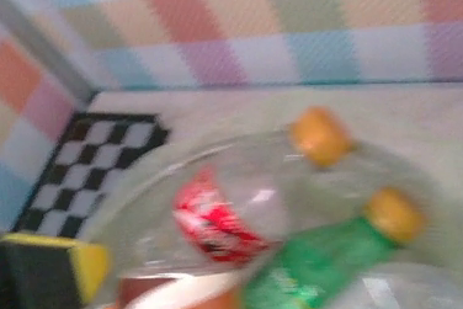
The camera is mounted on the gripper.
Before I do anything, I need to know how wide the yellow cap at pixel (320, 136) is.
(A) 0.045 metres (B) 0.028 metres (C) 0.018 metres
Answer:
B
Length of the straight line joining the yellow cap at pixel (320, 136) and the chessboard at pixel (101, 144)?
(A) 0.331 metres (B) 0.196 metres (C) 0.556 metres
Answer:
C
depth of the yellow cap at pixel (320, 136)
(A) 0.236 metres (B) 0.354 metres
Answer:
A
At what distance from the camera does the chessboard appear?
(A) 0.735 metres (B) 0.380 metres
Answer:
A
